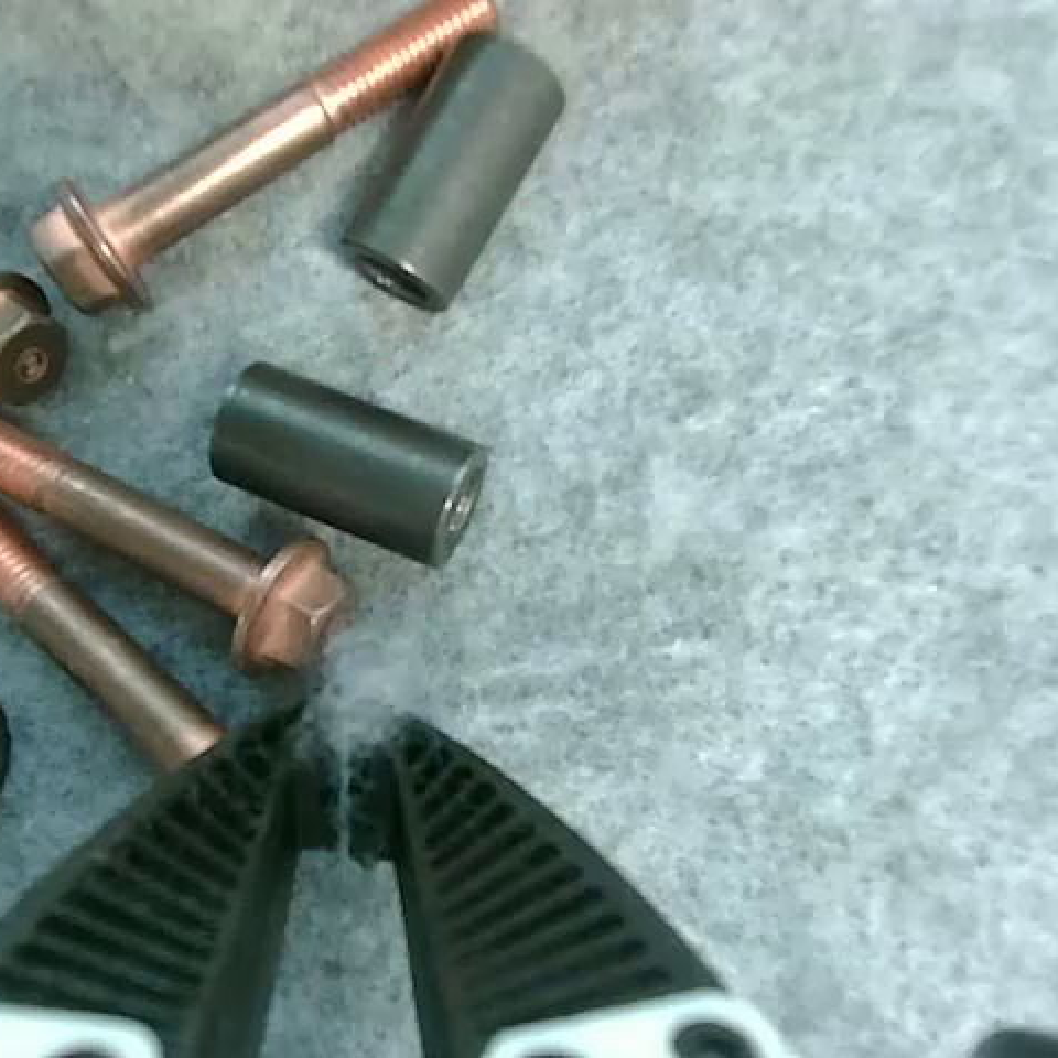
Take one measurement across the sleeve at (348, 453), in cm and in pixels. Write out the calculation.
True size ≈ 1.6 cm
Edges: (321, 521), (369, 402)
Size in the image = √((369 − 321)² + (521 − 402)²) = 128 px
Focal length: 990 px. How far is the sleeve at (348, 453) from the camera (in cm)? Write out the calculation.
Distance from the camera = focal length × true size / size in the image = 990 × 1.6 / 128 = 12.4 cm
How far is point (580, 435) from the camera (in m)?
0.139
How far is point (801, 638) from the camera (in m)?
0.131
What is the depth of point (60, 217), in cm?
13.9
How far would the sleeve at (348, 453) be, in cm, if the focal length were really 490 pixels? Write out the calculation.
Distance from the camera = focal length × true size / size in the image = 490 × 1.6 / 128 = 6.1 cm
